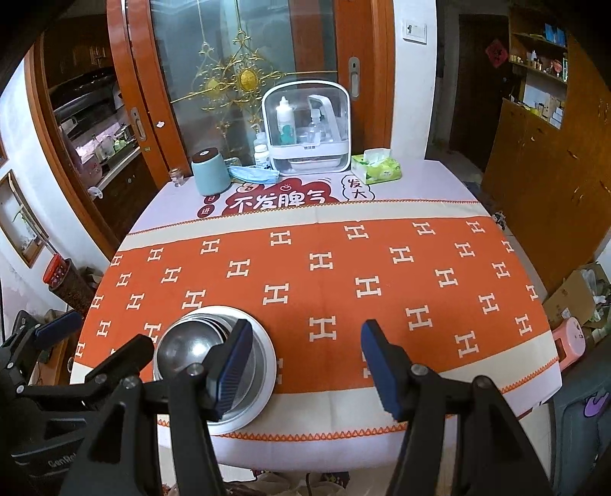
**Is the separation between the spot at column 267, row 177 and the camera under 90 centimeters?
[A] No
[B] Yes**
B

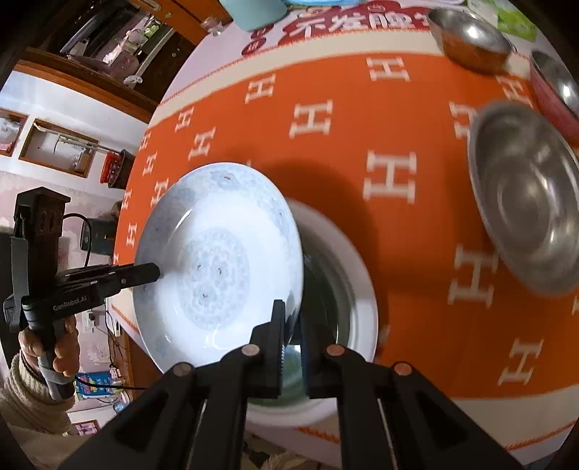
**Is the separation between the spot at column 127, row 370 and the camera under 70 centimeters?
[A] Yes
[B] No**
B

